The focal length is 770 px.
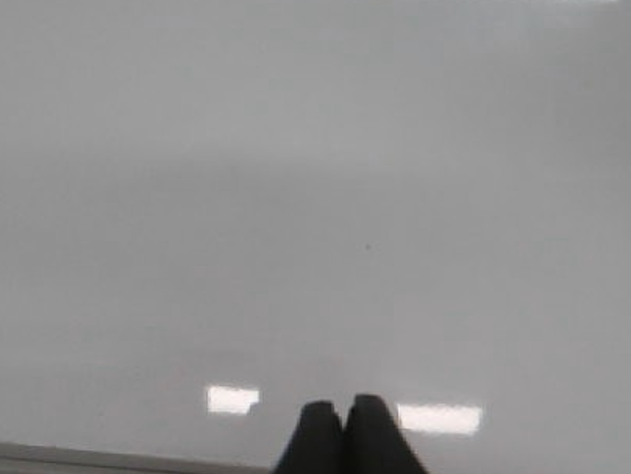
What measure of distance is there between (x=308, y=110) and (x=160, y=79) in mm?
36

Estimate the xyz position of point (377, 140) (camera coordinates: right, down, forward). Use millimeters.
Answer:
(15, -23, 186)

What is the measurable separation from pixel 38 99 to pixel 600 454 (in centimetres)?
15.4

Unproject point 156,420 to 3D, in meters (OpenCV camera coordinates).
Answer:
(-0.035, 0.041, 0.172)

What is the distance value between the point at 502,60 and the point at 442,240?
4.6 centimetres

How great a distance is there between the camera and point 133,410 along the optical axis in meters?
0.173

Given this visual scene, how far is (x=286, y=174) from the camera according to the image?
187 millimetres

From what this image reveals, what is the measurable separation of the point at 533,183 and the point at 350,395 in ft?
0.226

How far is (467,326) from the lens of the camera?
187 millimetres

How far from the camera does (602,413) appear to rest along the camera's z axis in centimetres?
18.1

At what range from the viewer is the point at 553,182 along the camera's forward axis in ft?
0.626

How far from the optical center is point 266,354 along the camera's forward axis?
18.2cm

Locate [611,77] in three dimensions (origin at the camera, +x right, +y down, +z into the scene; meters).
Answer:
(0.073, -0.039, 0.190)

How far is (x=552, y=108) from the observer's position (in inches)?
7.46

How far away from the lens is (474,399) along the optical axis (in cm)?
18.0

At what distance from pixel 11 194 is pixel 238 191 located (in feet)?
0.174

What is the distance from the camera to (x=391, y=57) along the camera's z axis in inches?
7.30

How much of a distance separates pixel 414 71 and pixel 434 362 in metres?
0.070
